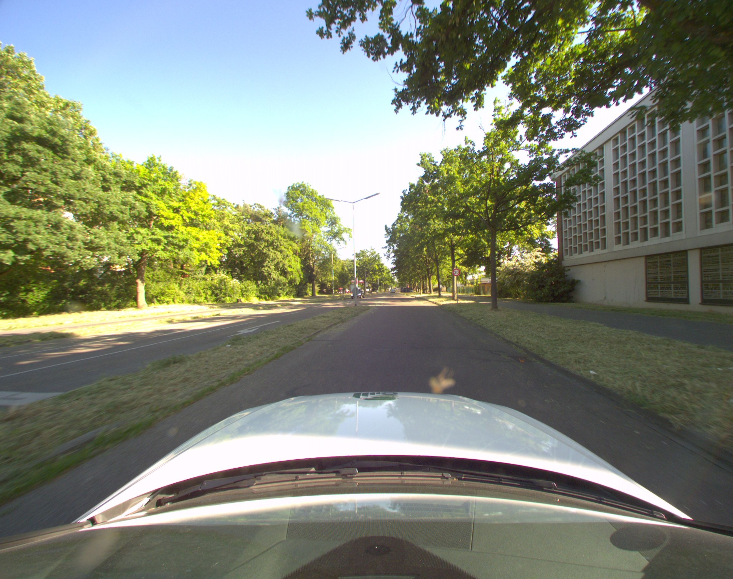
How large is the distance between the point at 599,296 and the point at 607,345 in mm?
15266

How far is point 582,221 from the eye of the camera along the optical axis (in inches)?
740

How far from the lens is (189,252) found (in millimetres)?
22346

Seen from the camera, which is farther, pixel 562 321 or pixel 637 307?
pixel 637 307

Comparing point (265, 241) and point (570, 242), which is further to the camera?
point (265, 241)

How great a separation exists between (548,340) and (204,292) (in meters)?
37.4

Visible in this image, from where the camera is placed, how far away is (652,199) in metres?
13.5

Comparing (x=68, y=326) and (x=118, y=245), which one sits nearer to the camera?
(x=68, y=326)

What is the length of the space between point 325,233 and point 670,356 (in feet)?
186

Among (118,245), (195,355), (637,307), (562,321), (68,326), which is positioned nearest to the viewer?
(195,355)

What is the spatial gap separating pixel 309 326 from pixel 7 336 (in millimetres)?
12952

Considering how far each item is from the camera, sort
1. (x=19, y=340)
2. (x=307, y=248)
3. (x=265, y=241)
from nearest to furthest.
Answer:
(x=19, y=340) < (x=265, y=241) < (x=307, y=248)

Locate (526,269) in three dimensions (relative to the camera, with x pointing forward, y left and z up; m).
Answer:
(25.88, -14.67, 1.75)

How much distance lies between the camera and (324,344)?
7.60m

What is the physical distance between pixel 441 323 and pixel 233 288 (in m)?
31.2

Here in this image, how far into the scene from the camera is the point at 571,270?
20282mm

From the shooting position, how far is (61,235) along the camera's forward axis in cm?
1403

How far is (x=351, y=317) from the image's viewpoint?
583 inches

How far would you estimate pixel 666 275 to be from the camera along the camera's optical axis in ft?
42.0

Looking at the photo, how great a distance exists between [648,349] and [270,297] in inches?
1664

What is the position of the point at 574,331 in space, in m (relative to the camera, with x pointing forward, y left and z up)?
(7.38, -5.45, -1.15)

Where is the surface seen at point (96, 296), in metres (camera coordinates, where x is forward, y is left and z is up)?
(24.85, 24.89, -0.79)

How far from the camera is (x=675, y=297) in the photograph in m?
12.5
